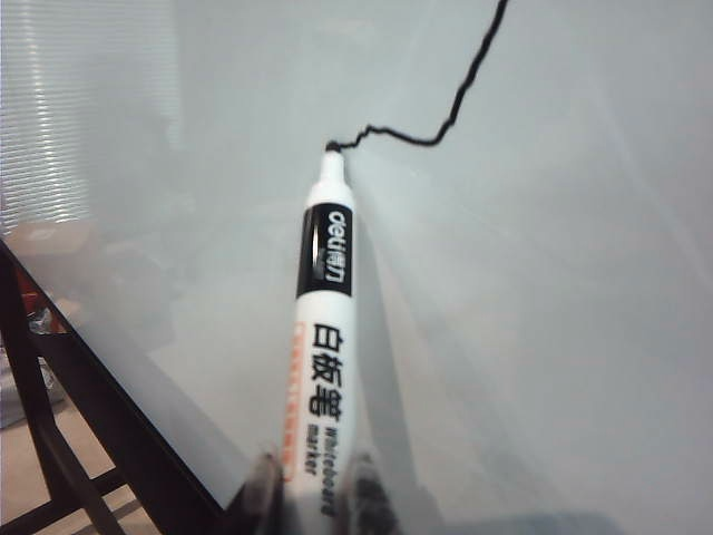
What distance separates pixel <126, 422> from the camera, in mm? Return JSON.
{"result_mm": 422}

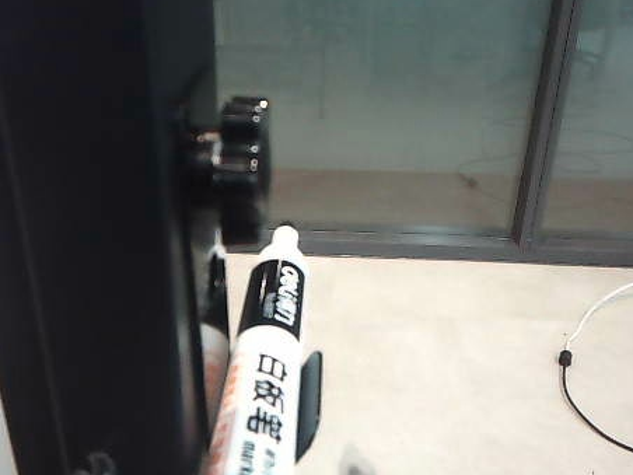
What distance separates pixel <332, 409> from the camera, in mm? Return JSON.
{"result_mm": 1370}

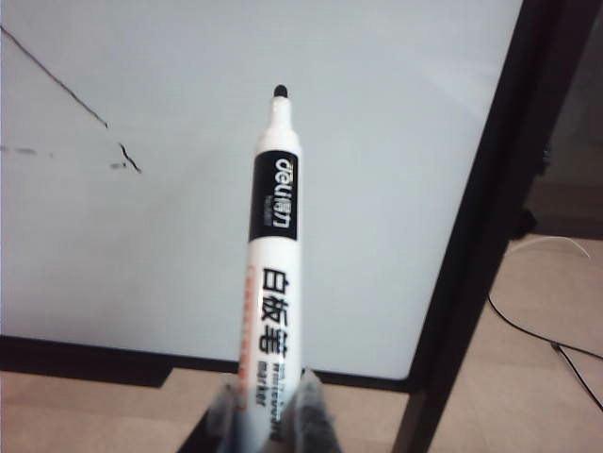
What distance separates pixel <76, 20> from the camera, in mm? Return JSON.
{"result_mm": 262}

